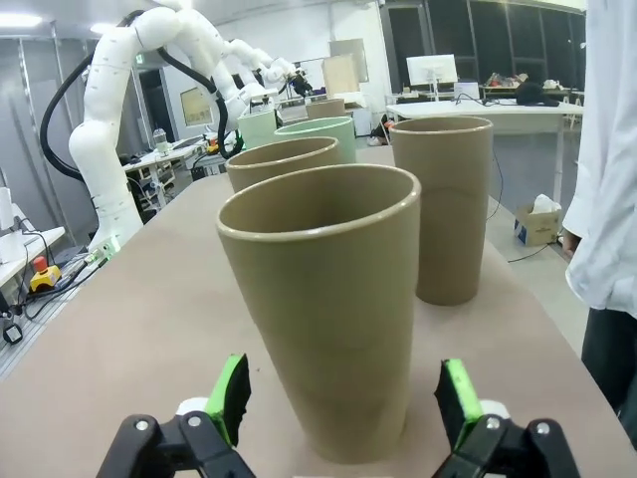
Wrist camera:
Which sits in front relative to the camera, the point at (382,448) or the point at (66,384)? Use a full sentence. Depth-wise, of the point at (382,448) and the point at (66,384), the nearer is the point at (382,448).
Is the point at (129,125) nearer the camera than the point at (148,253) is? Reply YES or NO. NO
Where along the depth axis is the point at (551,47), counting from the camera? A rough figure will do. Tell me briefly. The point at (551,47) is at a depth of 465 centimeters.
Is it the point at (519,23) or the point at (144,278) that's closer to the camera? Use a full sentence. In the comparison between the point at (519,23) and the point at (144,278), the closer to the camera is the point at (144,278).
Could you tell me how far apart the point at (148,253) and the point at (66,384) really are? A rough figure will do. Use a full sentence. A string stretched from the point at (148,253) to the point at (66,384) would measure 31 centimeters.
